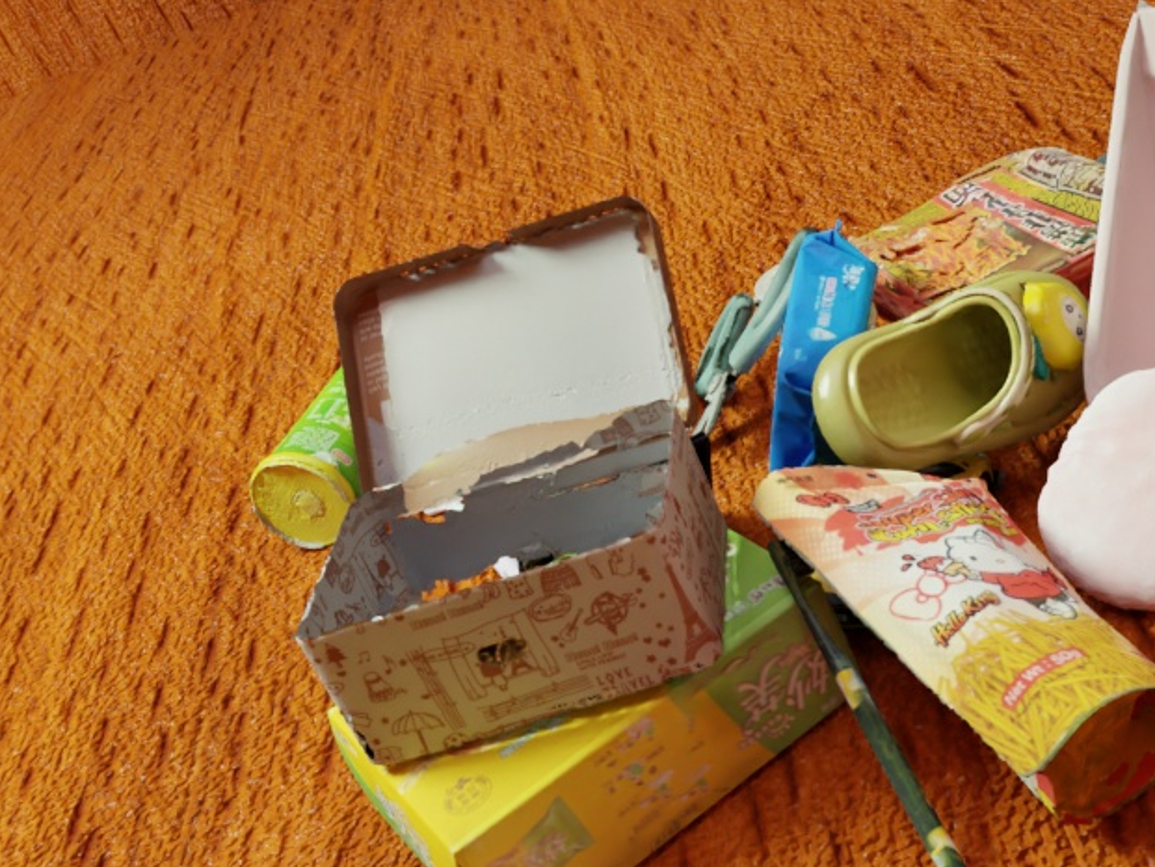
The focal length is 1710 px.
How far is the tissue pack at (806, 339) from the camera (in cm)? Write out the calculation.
Endpoints: (841, 223), (795, 467)
Actual size: about 14.3 cm
Size in the image = sqrt((841 - 795)^2 + (467 - 223)^2) = 248 px
Distance = focal length * actual size / size in the image = 1710 * 14.3 / 248 = 98.6 cm
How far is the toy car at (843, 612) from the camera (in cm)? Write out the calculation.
Endpoints: (820, 464), (995, 464)
Actual size: about 9.1 cm
Size in the image = 995 - 820 = 175 px
Distance = focal length * actual size / size in the image = 1710 * 9.1 / 175 = 88.9 cm
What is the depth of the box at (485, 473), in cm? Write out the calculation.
Endpoints: (520, 226), (520, 728)
Actual size: about 24.4 cm
Size in the image = 728 - 226 = 502 px
Distance = focal length * actual size / size in the image = 1710 * 24.4 / 502 = 83.1 cm
